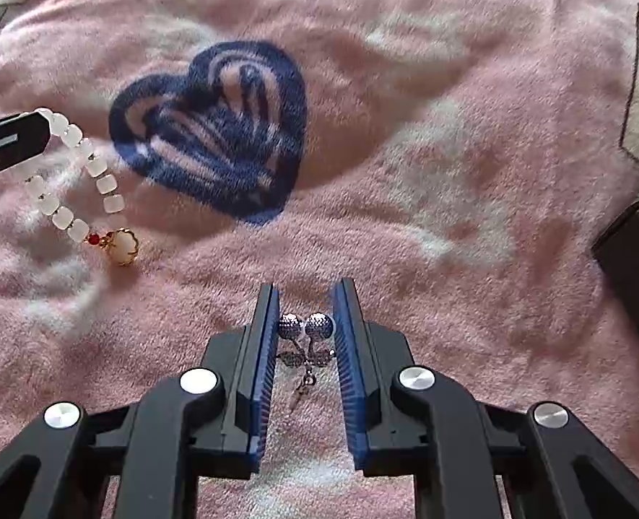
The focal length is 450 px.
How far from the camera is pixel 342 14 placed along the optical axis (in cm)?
23.8

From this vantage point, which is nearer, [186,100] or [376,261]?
[376,261]

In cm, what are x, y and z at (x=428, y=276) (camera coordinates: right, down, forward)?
(4.7, 0.8, 19.0)

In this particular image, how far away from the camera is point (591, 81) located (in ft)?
0.670

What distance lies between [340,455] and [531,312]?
0.098 m

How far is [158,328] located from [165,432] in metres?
0.128

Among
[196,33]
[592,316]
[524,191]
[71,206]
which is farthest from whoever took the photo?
[196,33]

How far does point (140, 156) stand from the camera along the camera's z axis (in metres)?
0.223

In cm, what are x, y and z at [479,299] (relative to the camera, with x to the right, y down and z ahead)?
(6.8, 1.9, 18.3)

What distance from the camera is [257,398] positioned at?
7.9cm

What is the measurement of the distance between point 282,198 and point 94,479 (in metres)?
0.164

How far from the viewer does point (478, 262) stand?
18.8cm

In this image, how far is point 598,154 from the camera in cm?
18.8

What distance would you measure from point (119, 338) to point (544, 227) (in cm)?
19.6

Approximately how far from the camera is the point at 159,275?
0.198 meters

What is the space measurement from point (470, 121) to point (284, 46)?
0.114 metres

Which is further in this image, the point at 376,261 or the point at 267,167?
the point at 267,167

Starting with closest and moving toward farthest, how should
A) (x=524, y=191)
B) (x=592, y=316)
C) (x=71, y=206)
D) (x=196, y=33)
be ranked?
1. (x=592, y=316)
2. (x=524, y=191)
3. (x=71, y=206)
4. (x=196, y=33)

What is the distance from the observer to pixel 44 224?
0.682ft

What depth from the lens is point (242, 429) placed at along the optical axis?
0.240 ft

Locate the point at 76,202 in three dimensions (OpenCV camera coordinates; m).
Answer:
(-0.131, -0.027, 0.213)

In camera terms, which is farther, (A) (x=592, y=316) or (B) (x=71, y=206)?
(B) (x=71, y=206)

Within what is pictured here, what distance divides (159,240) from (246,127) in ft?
0.242
